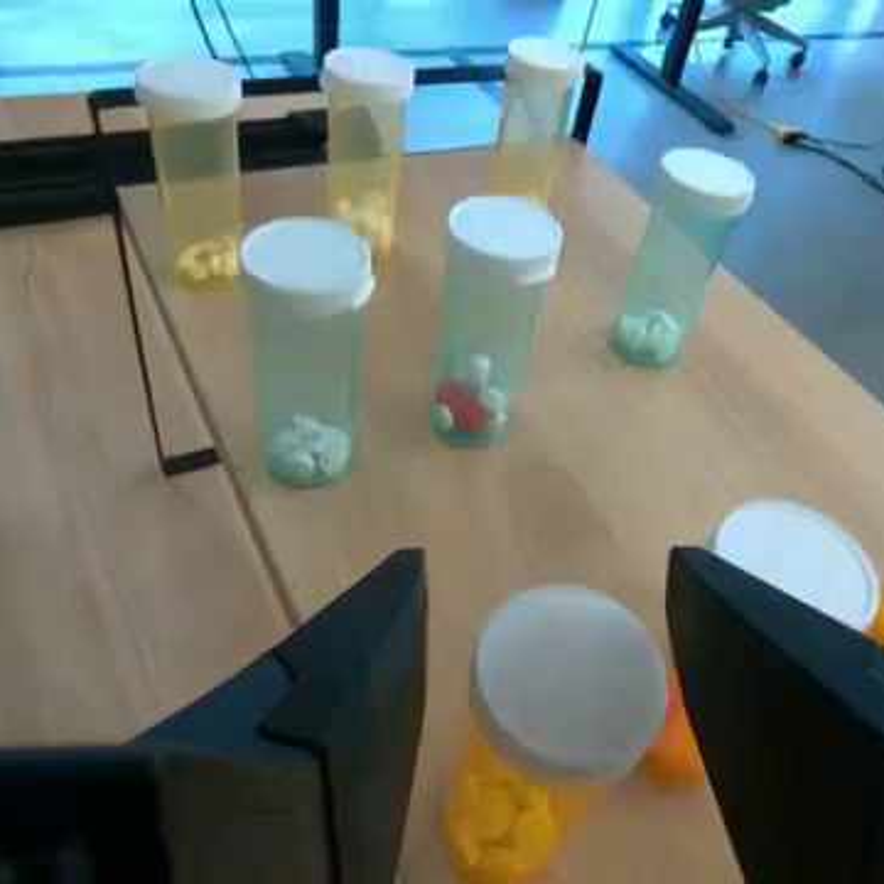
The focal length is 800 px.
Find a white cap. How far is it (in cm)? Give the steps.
Location: (570, 671)
Edges: (569, 585), (569, 779)
Size in the image = 779 - 585 = 194 px
Real size: about 2.6 cm
Distance = focal length * real size / size in the image = 800 * 2.6 / 194 = 10.7 cm
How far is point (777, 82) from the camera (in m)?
3.277
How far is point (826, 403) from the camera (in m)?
0.252
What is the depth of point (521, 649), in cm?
10.5
